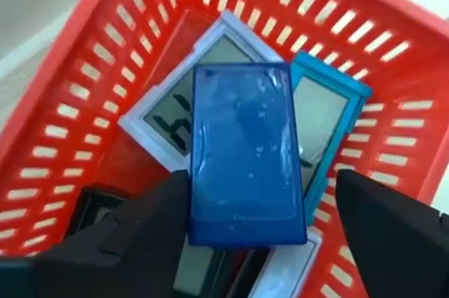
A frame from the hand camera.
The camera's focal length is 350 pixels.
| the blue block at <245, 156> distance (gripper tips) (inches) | 0.5 |
